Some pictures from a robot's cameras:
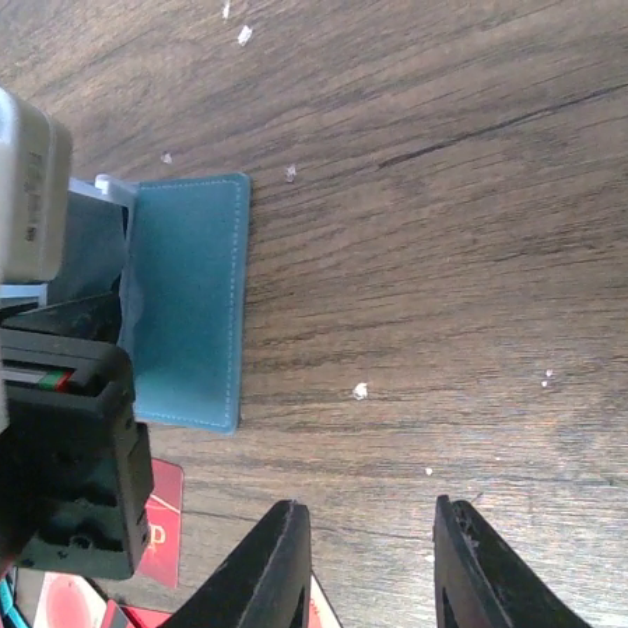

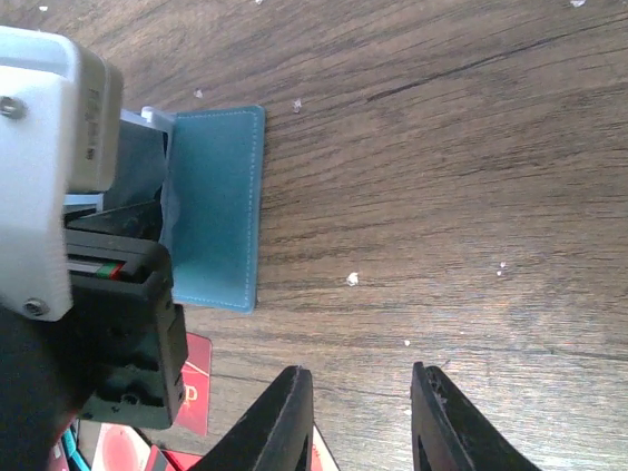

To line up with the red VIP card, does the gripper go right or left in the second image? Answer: left
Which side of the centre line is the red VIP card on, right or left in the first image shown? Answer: left
